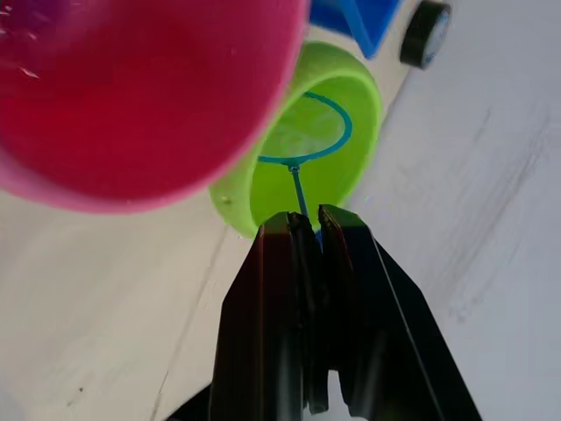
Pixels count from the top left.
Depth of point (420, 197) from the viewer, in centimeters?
Maybe 64.3 centimeters.
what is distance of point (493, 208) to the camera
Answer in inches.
Depth: 23.2 inches.
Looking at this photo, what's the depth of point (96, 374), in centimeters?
Estimated at 29.8 centimeters.
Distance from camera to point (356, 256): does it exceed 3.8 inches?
no
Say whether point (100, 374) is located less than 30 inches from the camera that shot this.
yes
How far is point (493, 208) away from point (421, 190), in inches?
~4.9 inches
